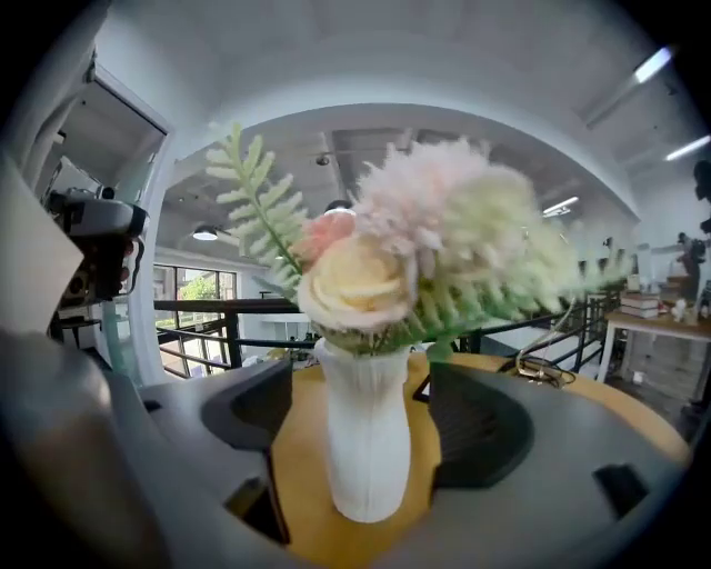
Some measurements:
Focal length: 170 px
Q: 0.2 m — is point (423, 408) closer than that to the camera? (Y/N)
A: N
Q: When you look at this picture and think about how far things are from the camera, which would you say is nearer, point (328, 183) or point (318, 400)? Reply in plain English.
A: Point (318, 400) is the nearer one.
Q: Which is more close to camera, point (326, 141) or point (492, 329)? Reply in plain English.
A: Point (492, 329) is nearer the lens.
